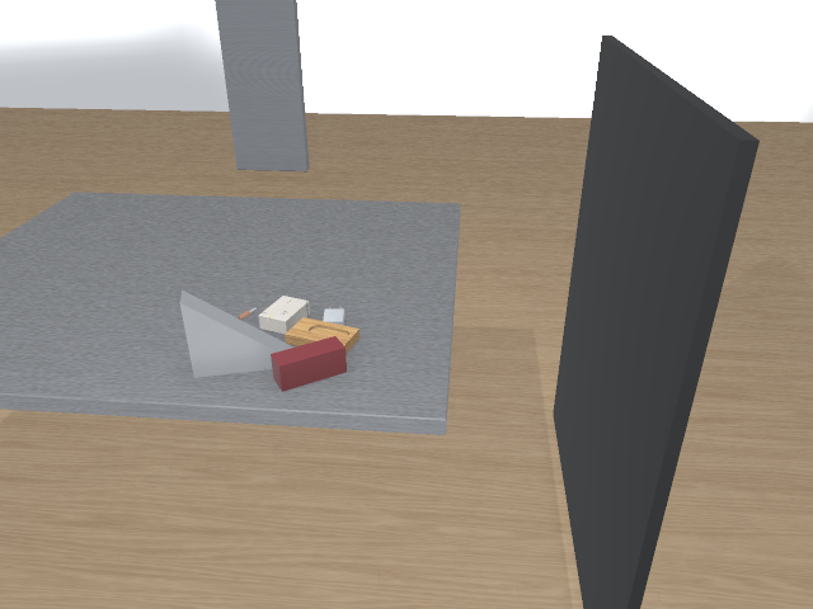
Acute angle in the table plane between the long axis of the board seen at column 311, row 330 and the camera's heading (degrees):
68
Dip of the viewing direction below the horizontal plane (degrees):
29
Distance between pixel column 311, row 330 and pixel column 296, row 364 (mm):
143
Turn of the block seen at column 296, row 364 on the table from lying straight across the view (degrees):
29
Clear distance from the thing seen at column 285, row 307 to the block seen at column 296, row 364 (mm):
111
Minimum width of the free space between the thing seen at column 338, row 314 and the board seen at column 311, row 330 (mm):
8
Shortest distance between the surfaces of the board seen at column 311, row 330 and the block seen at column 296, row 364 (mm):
13
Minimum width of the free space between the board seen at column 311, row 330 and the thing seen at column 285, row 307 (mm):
11
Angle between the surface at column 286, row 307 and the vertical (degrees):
90
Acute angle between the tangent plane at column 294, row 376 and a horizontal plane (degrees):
90
